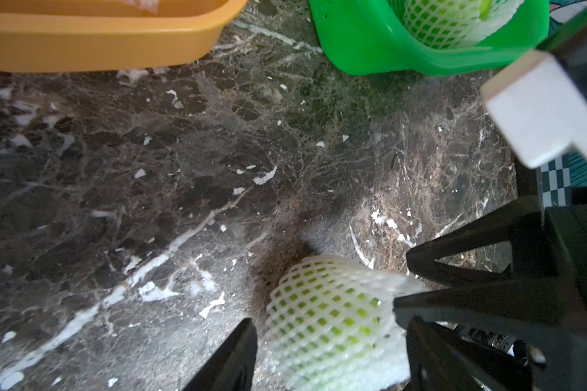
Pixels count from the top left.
Sideways, where's the yellow tub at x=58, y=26 compared to the fingertips (centimeters)? Positive means right.
-9.9

How far to go forward till I'm level with the yellow tub (centimeters)?
4.2

According to the camera on the gripper, do we move up or down to point at the yellow tub?
up

